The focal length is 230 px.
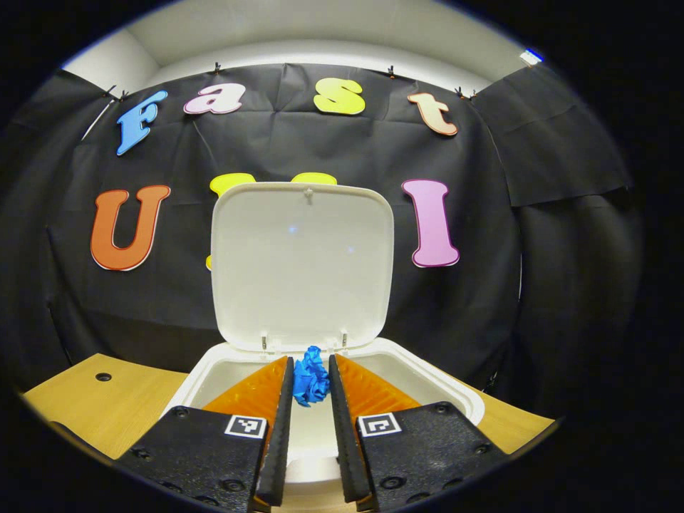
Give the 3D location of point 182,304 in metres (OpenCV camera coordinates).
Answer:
(-0.386, 0.134, 0.447)

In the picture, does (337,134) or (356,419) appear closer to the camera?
(356,419)

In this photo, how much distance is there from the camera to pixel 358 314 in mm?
225

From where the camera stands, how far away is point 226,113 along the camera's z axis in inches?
20.42

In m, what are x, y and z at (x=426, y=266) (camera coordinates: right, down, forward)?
(0.221, 0.029, 0.566)

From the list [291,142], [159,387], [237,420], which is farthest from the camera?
[291,142]

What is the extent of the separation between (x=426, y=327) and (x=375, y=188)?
1.515ft

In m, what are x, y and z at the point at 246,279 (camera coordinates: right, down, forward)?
(-0.087, 0.024, 0.195)

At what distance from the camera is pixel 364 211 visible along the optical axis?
0.22 m

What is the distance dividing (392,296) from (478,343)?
0.42 m

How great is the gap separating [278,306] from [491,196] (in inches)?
30.76

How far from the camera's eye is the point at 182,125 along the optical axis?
474mm

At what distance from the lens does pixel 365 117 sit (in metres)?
0.65

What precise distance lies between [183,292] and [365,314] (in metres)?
0.47

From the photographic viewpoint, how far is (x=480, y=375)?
0.64 metres

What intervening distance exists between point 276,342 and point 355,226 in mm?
152

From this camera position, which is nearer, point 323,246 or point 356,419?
point 356,419

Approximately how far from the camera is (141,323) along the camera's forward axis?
39.4cm

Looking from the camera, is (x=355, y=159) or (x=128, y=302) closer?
(x=128, y=302)

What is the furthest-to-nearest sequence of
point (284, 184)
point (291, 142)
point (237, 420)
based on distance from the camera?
point (291, 142) → point (284, 184) → point (237, 420)

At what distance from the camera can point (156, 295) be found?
42.3 centimetres

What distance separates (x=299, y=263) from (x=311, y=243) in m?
0.02

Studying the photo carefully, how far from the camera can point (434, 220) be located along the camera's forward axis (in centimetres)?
58.2
